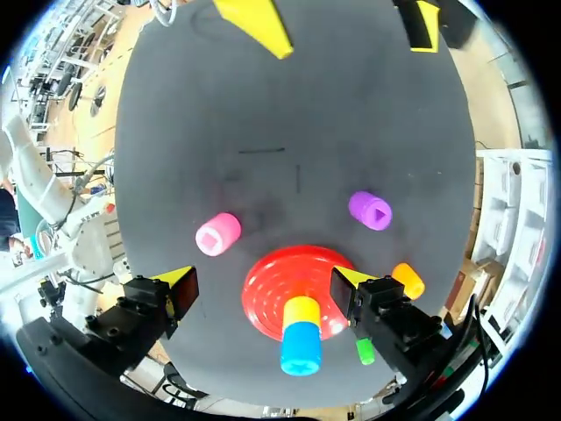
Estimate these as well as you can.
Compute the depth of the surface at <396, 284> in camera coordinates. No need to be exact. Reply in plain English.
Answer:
The camera sees the surface at <396, 284> at a depth of 7 centimeters.
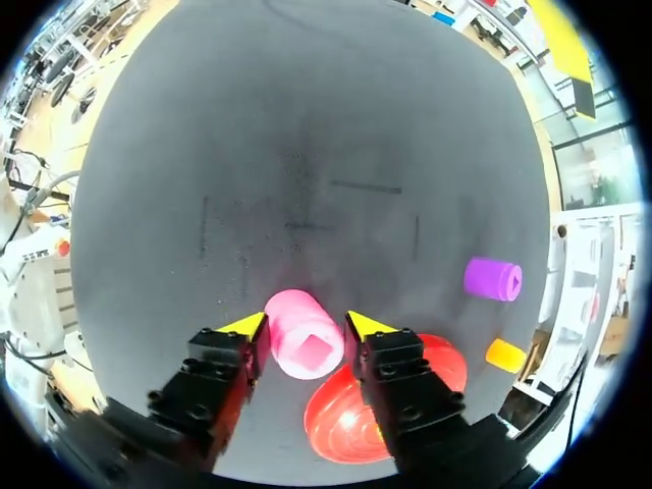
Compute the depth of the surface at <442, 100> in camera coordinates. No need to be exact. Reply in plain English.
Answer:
The camera sees the surface at <442, 100> at a depth of 16 centimeters.
